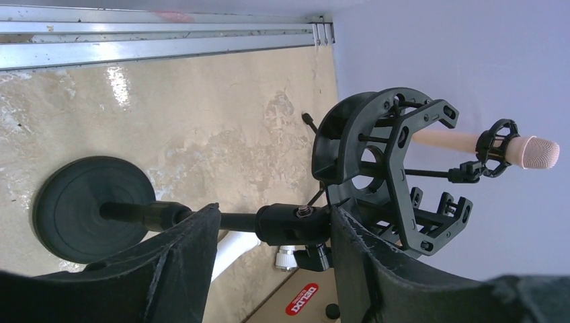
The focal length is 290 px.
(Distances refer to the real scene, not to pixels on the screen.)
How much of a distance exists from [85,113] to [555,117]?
658mm

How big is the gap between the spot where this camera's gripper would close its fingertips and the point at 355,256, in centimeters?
6.7

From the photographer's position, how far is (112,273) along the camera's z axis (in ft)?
0.210

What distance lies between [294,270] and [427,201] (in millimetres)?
329

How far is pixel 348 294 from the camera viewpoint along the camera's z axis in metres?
0.097

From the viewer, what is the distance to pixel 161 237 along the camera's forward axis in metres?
0.097

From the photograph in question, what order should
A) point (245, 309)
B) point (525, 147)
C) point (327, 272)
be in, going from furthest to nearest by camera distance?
1. point (327, 272)
2. point (245, 309)
3. point (525, 147)

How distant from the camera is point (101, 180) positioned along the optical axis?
290 mm

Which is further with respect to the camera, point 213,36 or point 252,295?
point 252,295

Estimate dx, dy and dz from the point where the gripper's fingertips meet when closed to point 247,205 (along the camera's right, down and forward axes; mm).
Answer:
(-61, 43, 319)

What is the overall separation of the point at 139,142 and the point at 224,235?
0.183 m

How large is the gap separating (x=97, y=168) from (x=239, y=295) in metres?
0.297

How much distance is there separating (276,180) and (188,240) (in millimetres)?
421

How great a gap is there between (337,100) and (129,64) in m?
0.445

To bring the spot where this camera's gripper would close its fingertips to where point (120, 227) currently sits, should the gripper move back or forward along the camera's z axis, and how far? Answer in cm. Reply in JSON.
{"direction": "forward", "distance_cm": 16.0}

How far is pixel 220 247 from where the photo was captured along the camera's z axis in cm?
40.5

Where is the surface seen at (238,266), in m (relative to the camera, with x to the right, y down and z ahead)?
(-0.081, 0.164, 0.463)

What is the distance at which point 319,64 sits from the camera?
59.6 cm

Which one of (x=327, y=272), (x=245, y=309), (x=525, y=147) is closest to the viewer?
(x=525, y=147)

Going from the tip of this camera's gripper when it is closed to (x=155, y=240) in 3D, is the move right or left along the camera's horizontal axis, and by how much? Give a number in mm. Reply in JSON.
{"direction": "left", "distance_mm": 36}

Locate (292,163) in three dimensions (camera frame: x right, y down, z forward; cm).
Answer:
(0.5, -0.2, 54.9)

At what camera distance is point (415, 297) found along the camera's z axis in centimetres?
4.8

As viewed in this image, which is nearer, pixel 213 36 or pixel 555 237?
pixel 213 36

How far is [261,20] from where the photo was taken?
49.4 cm

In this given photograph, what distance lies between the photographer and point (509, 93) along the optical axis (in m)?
0.488

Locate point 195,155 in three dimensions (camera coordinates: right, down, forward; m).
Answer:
(-0.127, -0.012, 0.390)

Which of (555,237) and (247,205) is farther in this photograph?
(555,237)
